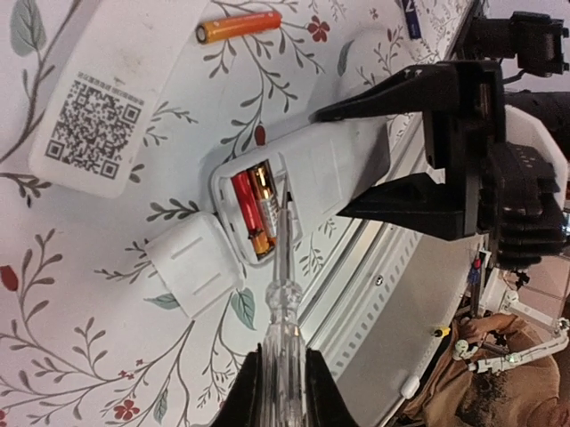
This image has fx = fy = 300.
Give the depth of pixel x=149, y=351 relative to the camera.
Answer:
13.2cm, roughly.
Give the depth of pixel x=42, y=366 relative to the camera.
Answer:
9.4cm, roughly.
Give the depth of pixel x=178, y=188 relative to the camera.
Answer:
12.7cm, roughly.
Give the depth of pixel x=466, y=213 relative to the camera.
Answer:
15.1cm, roughly.
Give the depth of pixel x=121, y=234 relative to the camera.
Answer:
11.4cm, roughly.
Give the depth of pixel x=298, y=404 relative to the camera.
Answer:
6.3cm, roughly.
